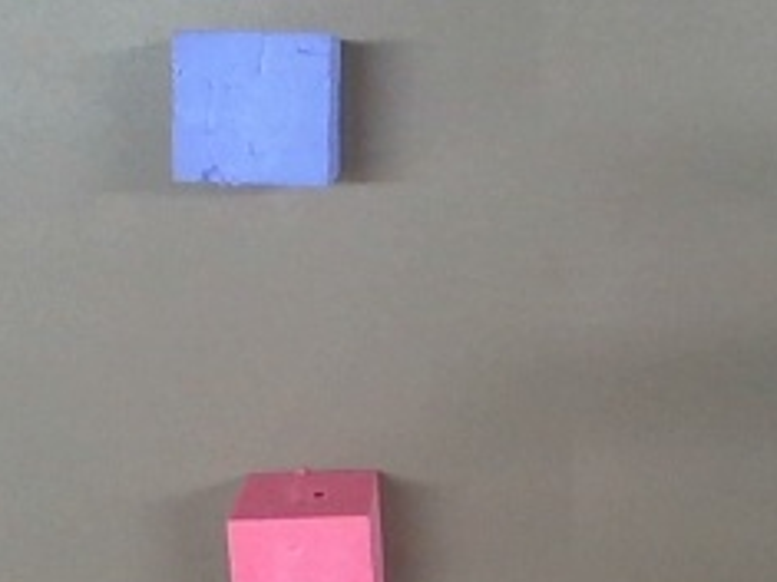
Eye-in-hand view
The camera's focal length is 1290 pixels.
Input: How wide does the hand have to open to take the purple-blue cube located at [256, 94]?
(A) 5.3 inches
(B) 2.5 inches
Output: (B) 2.5 inches
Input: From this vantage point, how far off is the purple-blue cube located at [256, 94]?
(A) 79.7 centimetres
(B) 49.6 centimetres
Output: (B) 49.6 centimetres
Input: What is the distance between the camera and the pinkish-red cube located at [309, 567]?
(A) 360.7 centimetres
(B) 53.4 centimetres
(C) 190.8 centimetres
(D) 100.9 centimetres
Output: (B) 53.4 centimetres
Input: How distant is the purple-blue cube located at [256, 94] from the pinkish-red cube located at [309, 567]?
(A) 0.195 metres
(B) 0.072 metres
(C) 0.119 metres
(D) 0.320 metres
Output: (A) 0.195 metres
